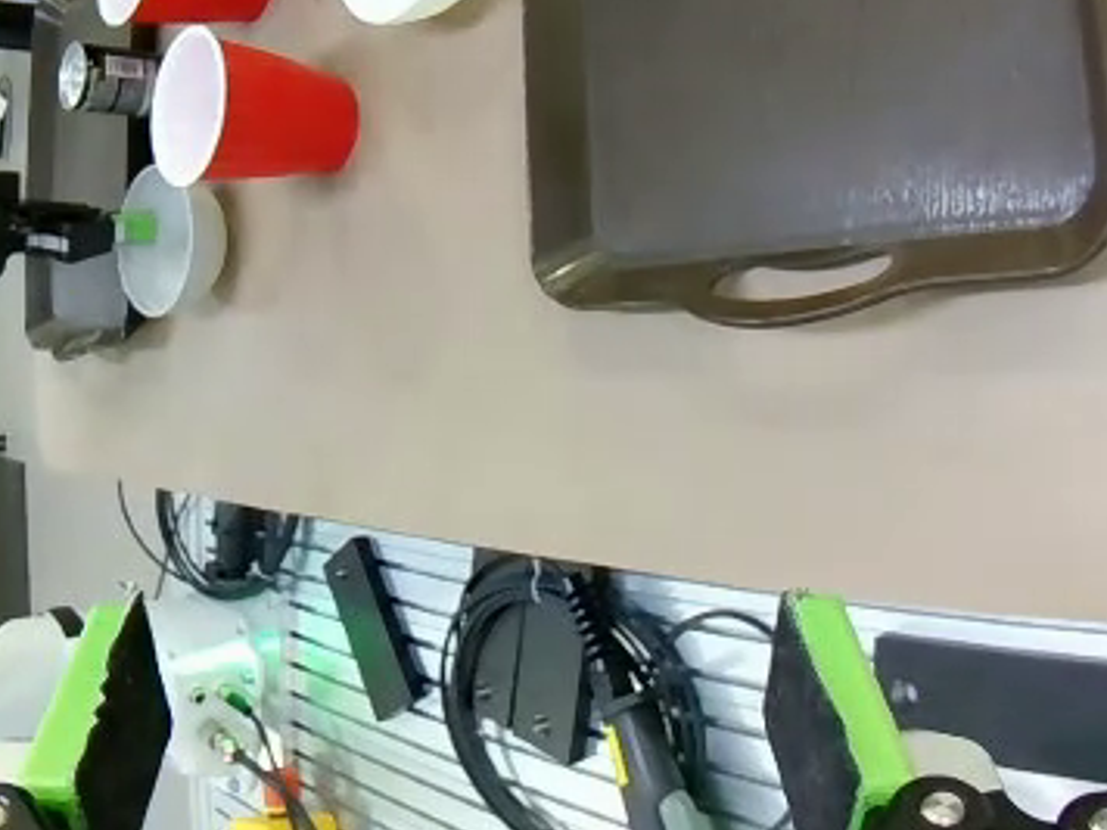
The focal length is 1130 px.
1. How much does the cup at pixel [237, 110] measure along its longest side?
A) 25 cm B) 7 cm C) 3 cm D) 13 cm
D
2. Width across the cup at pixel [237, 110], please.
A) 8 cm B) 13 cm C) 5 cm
A
